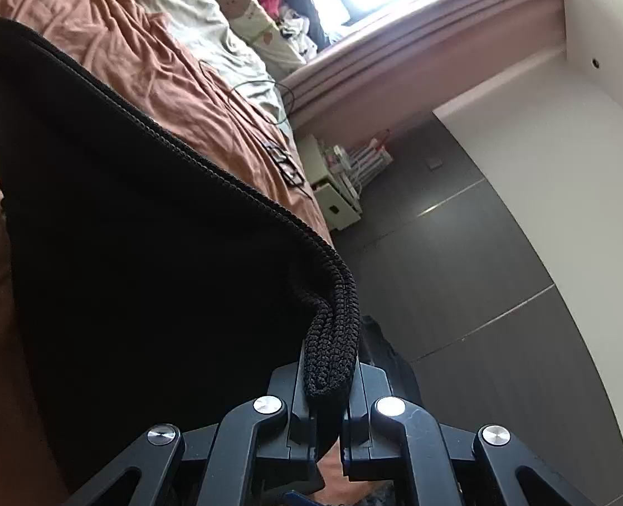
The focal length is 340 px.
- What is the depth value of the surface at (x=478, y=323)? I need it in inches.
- Its depth is about 56.9 inches.
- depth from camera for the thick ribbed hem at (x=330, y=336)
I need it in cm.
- Approximately 10.0 centimetres.
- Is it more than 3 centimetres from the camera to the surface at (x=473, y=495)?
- Yes.
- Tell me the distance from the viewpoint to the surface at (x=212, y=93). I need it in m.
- It's 0.723 metres away.
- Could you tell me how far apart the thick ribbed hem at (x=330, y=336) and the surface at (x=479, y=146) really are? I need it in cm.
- ~202.4 centimetres
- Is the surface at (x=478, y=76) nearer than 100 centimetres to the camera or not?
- No.
